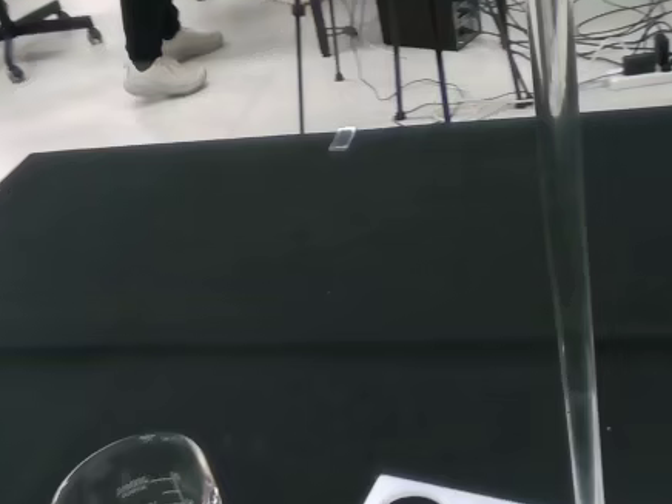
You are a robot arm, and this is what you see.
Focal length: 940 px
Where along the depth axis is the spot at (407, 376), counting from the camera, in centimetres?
59.3 cm
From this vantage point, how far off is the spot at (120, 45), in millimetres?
3750 mm
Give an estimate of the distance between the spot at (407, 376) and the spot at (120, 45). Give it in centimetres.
339.6 cm
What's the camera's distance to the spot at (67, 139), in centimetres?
304.5 cm
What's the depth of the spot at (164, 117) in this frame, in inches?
119.5 in
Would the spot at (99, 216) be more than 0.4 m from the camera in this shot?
yes
